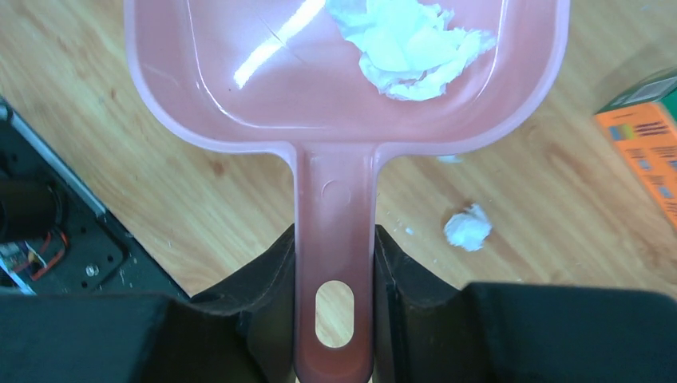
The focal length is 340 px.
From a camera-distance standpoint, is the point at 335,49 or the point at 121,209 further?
the point at 121,209

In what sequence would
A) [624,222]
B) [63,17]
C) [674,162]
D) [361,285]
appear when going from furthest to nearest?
[63,17] > [624,222] > [674,162] > [361,285]

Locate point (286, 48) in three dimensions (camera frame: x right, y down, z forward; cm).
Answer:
(-1.8, -5.2, 12.5)

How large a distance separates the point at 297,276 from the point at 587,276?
0.335m

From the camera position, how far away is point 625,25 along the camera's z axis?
1.001 ft

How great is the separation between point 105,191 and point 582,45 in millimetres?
482

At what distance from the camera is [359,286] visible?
10.8 centimetres

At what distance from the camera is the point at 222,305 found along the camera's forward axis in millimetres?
66

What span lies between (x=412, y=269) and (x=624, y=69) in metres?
0.349

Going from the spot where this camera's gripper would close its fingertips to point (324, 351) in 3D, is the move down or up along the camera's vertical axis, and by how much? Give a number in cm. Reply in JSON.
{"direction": "down", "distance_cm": 3.3}

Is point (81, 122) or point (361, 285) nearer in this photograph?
point (361, 285)

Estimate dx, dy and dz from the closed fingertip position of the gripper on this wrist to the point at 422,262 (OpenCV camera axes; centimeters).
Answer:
(9.1, 5.3, 18.4)

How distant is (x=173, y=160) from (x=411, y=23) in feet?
0.974

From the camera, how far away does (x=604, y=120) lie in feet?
0.992

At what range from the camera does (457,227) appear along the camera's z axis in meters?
0.310

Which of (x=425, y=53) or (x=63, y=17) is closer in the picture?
(x=425, y=53)

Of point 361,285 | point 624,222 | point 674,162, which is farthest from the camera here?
point 624,222

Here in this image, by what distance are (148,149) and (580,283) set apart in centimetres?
44.4

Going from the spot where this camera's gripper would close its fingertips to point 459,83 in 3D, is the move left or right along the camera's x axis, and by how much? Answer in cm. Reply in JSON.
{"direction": "right", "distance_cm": 5.1}

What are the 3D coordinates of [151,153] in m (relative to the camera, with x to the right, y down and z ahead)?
(-0.186, -0.036, 0.344)

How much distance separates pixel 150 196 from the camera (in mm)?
347

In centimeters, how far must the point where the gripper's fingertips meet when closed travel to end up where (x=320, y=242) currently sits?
3.9

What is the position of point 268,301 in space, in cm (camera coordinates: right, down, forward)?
(-1.4, 2.4, 7.5)

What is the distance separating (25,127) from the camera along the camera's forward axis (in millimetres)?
350

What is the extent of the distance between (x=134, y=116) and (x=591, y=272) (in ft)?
1.546

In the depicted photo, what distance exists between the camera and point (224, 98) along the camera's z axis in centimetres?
13.3

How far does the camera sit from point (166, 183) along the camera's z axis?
34.5 centimetres
